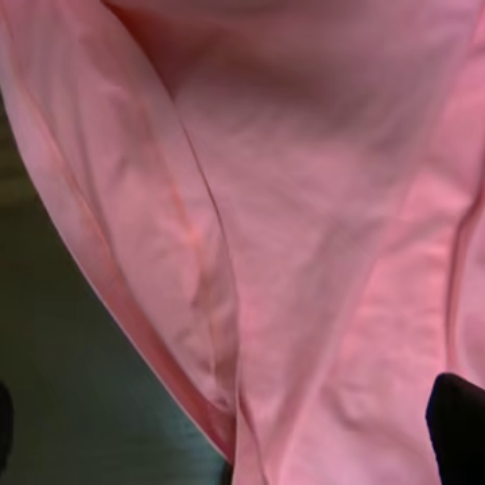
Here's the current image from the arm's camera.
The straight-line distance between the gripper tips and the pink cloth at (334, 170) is 15.1 centimeters.
